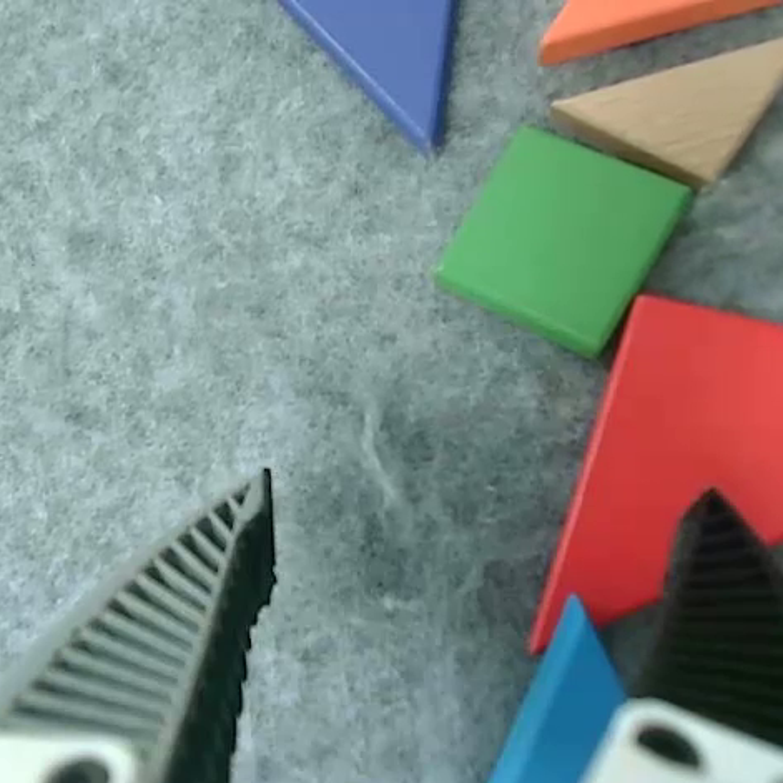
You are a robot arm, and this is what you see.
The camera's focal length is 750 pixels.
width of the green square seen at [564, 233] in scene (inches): 1.3
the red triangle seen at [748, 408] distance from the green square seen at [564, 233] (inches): 1.7
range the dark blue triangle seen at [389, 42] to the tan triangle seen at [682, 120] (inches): 2.4
